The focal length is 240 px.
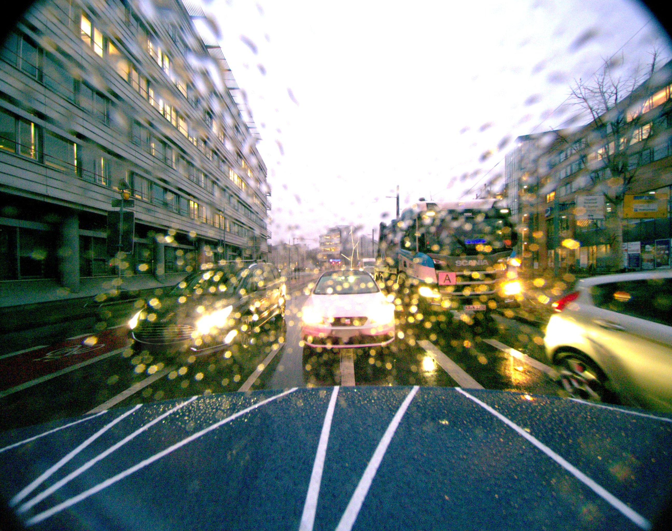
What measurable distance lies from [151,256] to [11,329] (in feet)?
37.0

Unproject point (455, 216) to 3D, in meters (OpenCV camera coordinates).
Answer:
(2.69, -1.18, 5.36)

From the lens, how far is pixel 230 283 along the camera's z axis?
7001 millimetres

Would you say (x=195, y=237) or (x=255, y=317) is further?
(x=195, y=237)

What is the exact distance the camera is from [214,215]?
24568 mm

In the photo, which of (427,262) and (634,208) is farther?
(634,208)

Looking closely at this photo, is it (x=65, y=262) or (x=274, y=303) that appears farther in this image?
(x=65, y=262)

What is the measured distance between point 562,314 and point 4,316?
51.1ft

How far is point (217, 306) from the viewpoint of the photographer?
4.34 m

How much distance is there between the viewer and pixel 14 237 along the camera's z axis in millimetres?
9594

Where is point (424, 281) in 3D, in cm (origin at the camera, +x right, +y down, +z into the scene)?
(202, 32, 544)

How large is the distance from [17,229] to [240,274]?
11.5m

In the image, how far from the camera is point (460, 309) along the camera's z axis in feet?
17.5

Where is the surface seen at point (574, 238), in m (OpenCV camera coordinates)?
(40.34, -5.05, 40.12)

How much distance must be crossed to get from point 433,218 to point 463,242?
4.60 ft

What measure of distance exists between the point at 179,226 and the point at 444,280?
19.8 m

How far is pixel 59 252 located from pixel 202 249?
11574 mm

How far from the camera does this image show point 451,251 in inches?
286

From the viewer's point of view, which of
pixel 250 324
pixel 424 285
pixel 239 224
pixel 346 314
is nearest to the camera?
pixel 346 314

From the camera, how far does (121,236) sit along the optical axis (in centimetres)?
1078

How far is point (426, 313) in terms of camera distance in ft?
17.8

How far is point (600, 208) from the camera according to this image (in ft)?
66.4

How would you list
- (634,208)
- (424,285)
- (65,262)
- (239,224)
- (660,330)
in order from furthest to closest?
1. (239,224)
2. (634,208)
3. (65,262)
4. (424,285)
5. (660,330)
